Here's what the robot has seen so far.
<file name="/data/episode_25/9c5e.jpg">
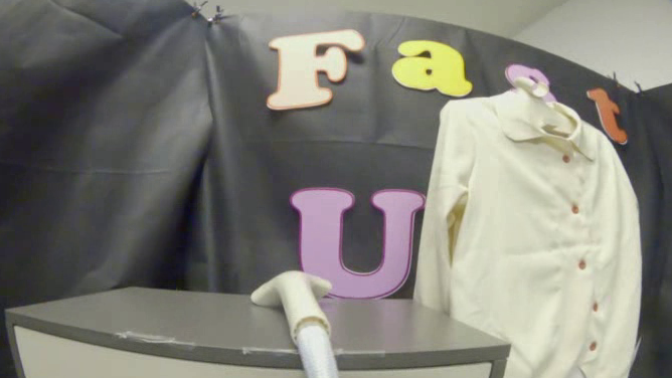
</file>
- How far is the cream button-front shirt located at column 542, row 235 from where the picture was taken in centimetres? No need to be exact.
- Depth: 40 cm.
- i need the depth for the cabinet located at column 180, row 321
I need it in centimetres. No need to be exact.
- It's 30 cm away.
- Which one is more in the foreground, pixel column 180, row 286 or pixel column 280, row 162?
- Pixel column 180, row 286.
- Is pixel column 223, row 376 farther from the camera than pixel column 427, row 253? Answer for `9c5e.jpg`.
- no
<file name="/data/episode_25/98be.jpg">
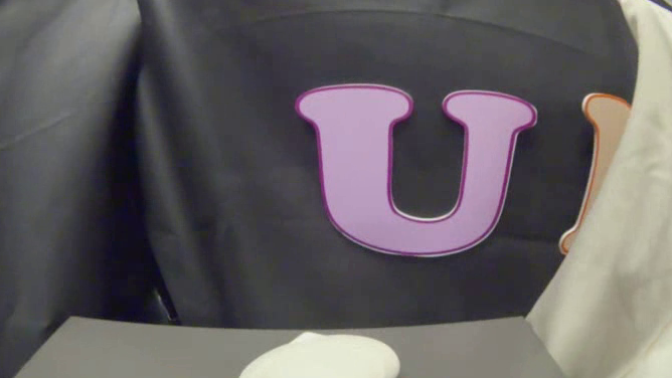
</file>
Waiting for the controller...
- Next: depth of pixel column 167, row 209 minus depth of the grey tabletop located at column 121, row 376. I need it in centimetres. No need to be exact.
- Pixel column 167, row 209 is 19 cm farther back.
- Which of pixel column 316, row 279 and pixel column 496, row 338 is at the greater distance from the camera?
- The more distant is pixel column 316, row 279.
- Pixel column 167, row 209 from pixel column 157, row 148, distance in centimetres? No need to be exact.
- It comes to 9 cm.
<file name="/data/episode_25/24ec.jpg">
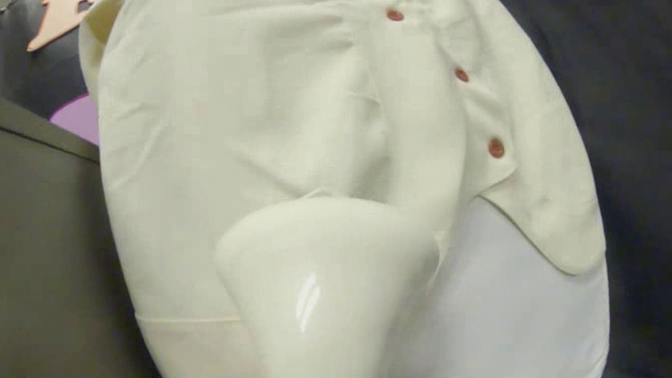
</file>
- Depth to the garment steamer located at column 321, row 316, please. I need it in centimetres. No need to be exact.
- Close to 11 cm.
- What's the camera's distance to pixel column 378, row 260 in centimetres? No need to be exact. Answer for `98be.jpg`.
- Looks like 52 cm.
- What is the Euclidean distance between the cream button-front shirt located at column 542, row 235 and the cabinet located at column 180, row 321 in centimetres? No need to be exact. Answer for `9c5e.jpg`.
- That's roughly 49 cm.
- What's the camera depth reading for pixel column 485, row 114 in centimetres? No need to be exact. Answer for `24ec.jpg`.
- Approximately 24 cm.
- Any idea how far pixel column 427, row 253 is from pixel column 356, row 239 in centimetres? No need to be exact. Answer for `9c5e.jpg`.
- My estimate is 30 cm.
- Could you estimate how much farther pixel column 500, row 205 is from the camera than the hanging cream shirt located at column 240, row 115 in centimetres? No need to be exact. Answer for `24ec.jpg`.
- Looks like 4 cm.
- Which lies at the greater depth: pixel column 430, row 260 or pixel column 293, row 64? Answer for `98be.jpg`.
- Pixel column 430, row 260 is more distant.
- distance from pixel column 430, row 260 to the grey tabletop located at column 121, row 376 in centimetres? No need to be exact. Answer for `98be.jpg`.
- Looks like 47 cm.
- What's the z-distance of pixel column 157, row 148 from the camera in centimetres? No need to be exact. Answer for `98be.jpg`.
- About 38 cm.
